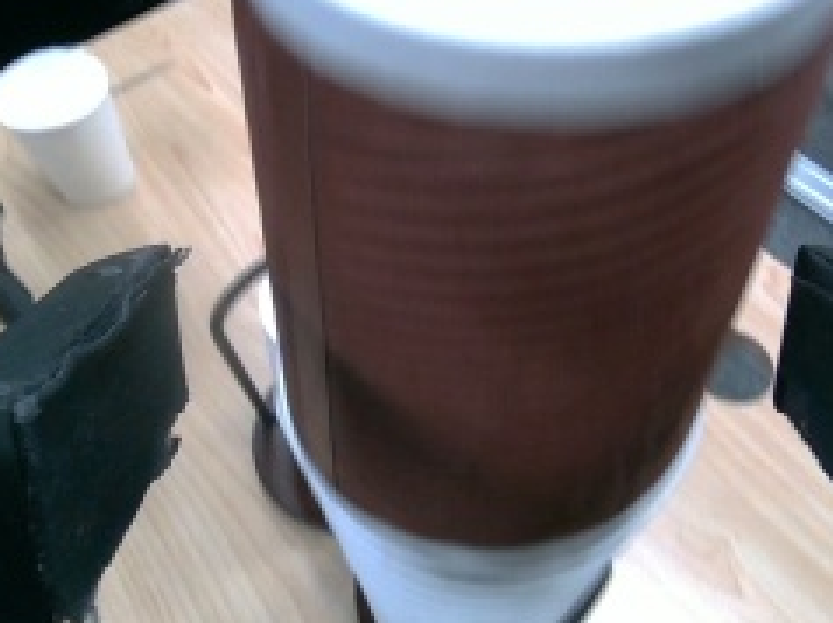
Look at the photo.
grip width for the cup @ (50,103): 6.1 cm
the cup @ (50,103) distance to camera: 51.1 cm
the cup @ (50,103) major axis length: 10.8 cm
